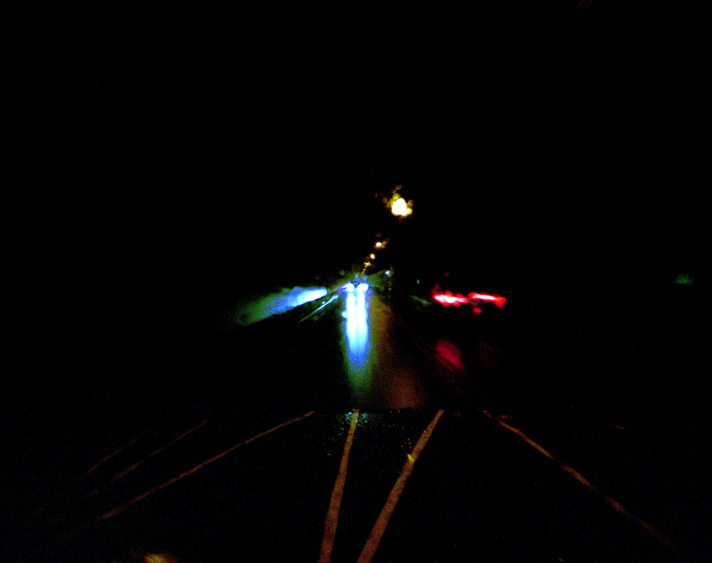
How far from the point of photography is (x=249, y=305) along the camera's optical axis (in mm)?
8190

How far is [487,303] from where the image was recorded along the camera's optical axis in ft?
20.3

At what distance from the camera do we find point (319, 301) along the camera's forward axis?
1848 cm

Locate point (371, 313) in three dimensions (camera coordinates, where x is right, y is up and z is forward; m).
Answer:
(0.74, -1.50, 12.80)

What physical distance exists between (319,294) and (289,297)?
942 centimetres

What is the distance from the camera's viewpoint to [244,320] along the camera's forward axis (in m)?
7.78

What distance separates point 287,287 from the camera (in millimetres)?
12998

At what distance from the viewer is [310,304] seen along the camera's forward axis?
658 inches

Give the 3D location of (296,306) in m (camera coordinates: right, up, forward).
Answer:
(-3.42, -1.24, 14.04)

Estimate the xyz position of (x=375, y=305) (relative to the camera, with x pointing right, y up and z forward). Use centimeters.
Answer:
(125, -146, 1698)

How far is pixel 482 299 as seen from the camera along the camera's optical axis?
616cm

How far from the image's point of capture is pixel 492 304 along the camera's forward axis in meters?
6.10

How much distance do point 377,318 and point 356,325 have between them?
178 cm

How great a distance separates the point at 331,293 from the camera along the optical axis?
31.8 m

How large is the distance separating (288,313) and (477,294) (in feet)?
28.7
